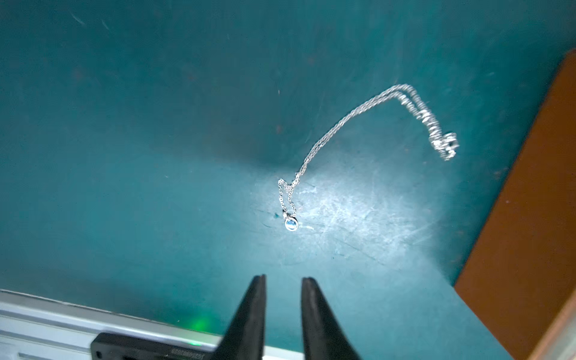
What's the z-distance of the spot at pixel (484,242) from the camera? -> It's about 0.151 m away.
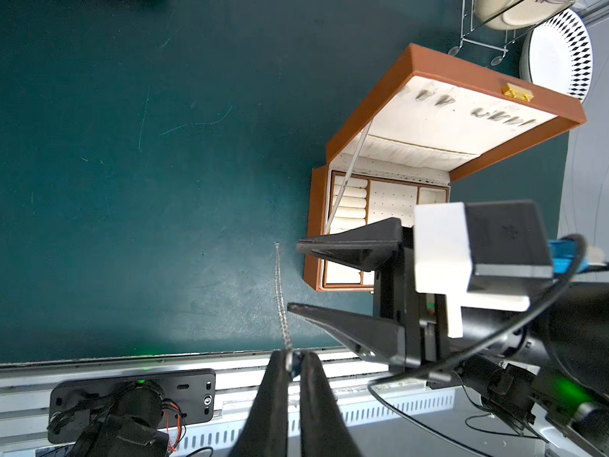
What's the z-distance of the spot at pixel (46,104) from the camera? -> It's about 0.299 m away.
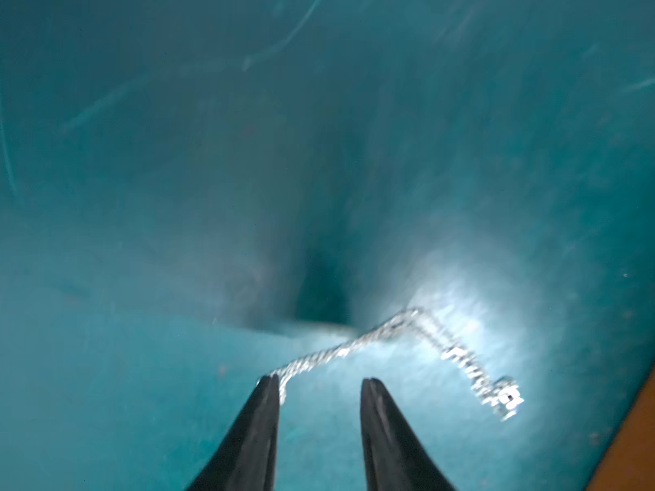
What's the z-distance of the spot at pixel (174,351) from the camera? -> It's about 0.120 m away.
